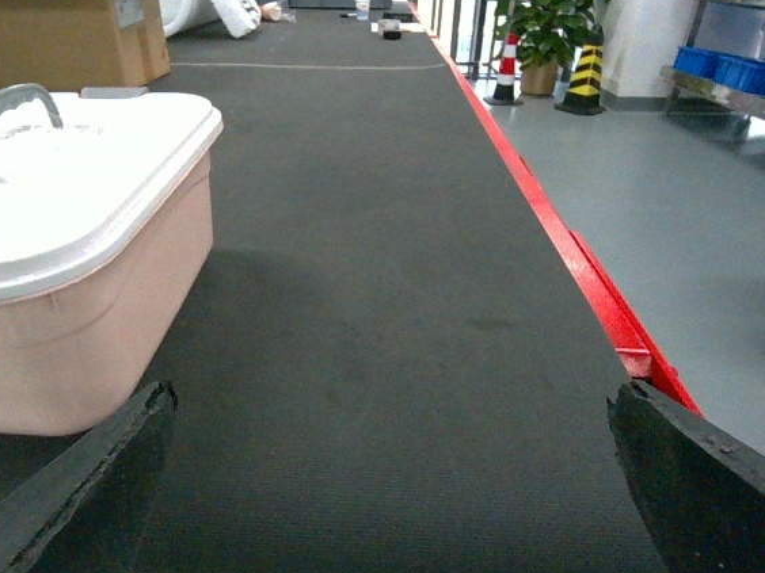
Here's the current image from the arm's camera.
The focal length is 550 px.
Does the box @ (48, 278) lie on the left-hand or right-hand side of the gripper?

left

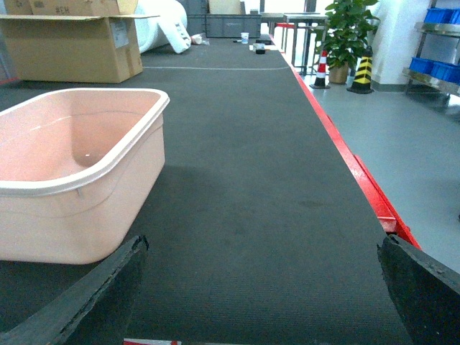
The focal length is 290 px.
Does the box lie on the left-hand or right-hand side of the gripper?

left

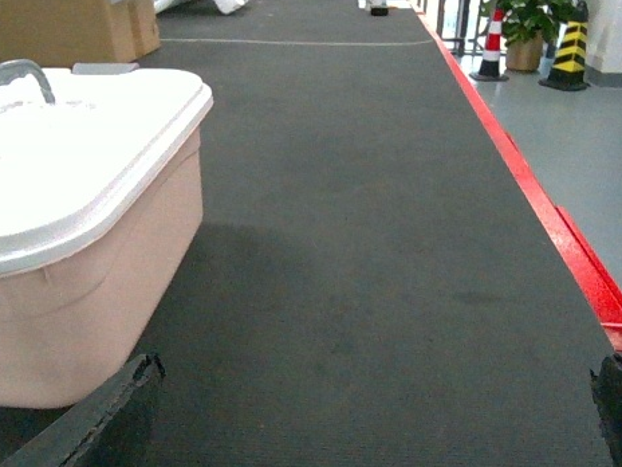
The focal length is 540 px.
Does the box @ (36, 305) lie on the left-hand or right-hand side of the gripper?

left

